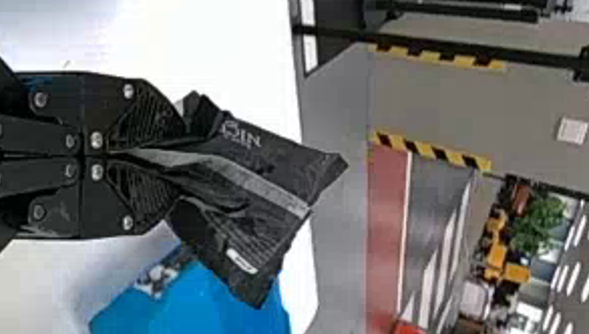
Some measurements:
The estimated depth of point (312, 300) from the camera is 35.2 in.
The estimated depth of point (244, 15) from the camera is 19.8 in.
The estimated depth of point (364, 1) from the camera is 92.2 in.
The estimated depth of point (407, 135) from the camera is 107.6 in.
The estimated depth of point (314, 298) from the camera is 35.3 in.
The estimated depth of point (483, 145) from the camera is 96.8 in.
